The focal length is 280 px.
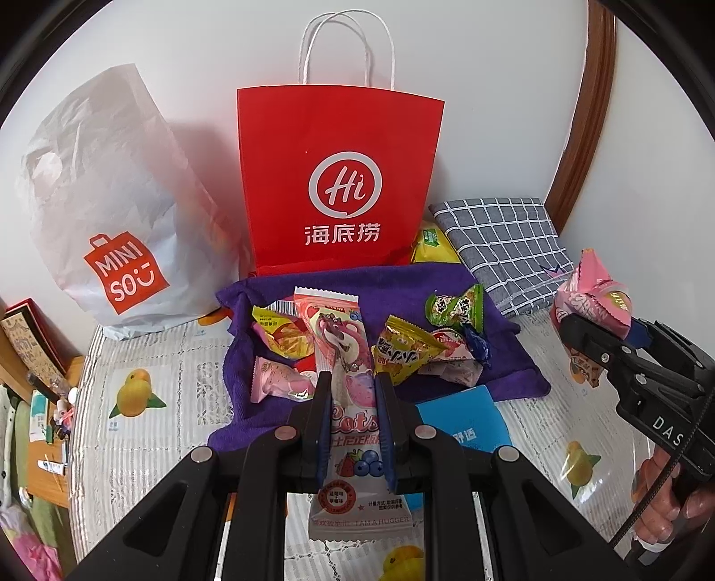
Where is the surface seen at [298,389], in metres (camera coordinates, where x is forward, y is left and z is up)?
(0.248, 0.050, -0.075)

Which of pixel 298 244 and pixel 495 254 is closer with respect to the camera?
pixel 298 244

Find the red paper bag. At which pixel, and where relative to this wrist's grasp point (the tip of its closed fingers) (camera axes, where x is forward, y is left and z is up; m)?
(339,178), offset (0.146, 0.013, 0.178)

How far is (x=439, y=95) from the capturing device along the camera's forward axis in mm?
312

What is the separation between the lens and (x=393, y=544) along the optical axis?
6.77 inches

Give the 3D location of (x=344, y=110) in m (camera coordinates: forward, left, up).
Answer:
(0.220, 0.007, 0.199)

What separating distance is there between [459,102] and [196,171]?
0.414 m

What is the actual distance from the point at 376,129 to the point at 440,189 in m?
0.242

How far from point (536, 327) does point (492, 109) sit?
38.6cm

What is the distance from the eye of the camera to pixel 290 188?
0.887 ft

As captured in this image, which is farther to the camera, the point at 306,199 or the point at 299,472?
the point at 306,199

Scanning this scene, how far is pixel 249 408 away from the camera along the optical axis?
228 millimetres

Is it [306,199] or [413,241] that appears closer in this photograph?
[306,199]

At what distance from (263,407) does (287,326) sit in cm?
8.3

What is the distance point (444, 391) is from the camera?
0.284 metres

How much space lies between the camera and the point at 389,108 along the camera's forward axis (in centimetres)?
22.9

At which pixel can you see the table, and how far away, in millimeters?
(147,429), 214 millimeters

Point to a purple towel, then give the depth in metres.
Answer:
[505,353], 0.309 metres

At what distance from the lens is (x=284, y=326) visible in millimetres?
257

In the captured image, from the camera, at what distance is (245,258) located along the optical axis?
368mm

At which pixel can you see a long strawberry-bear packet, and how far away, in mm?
(344, 353), 122 mm
